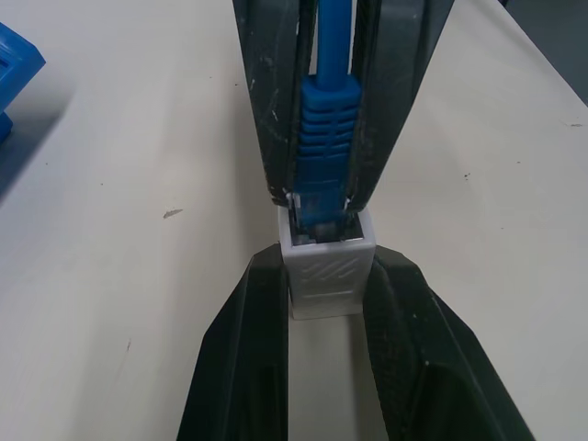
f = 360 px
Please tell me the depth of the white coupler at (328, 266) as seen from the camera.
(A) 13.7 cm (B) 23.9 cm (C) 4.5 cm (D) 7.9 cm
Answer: D
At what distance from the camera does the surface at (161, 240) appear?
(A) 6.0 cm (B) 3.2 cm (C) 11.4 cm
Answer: C
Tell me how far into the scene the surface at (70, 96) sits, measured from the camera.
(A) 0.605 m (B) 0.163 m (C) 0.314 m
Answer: B
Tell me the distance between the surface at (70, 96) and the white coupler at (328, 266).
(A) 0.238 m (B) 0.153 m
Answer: B
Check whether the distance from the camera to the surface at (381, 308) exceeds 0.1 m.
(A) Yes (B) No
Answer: B
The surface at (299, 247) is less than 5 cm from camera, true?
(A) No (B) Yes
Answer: A
